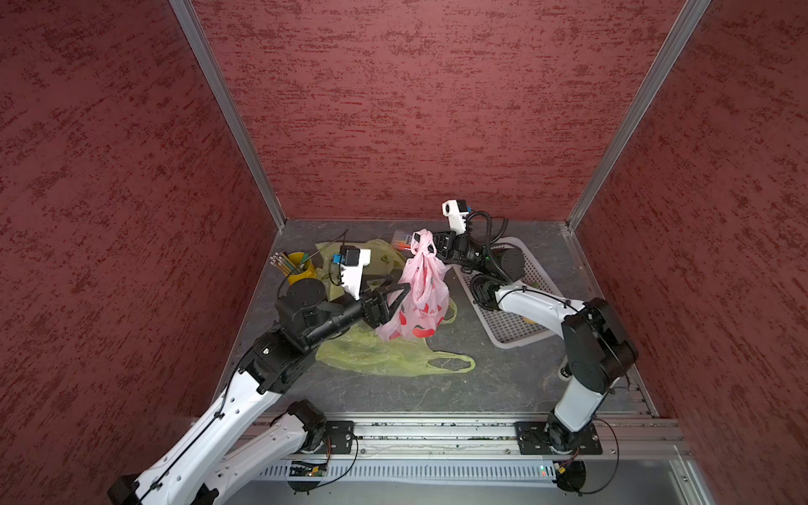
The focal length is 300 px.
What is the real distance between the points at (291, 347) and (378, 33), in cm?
75.2
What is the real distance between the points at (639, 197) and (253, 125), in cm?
120.3
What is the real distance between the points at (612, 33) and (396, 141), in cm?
62.6
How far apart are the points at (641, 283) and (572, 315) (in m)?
0.57
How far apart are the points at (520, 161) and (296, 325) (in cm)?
90.7
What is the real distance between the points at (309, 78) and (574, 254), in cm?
108.3
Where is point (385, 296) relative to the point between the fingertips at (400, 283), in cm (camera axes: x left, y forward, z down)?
2.3, -7.8, 1.4
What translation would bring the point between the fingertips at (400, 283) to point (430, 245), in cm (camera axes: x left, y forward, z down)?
-6.0, 0.5, -7.6
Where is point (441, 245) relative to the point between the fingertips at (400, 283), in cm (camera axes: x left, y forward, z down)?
-8.5, 3.2, -7.7
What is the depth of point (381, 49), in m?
0.78
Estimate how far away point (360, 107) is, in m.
0.90
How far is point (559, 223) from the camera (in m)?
1.24
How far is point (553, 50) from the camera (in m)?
0.79
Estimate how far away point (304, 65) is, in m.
0.82
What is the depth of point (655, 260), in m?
0.85
